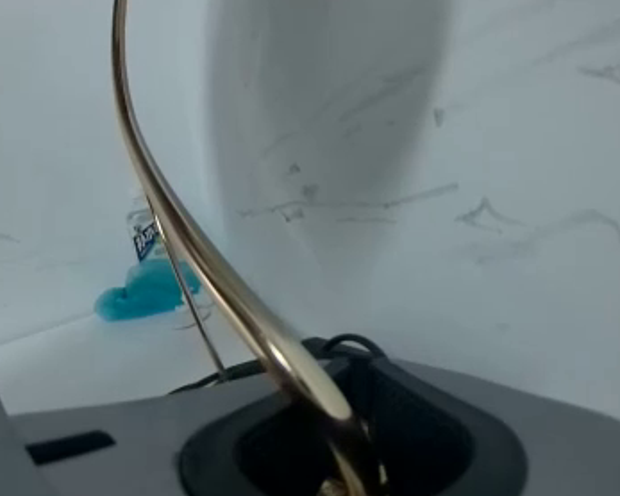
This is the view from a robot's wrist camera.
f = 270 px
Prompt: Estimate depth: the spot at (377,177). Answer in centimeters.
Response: 12.6 cm

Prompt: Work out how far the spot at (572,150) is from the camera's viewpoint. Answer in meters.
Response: 0.054 m

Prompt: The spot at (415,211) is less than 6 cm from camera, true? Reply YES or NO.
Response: NO

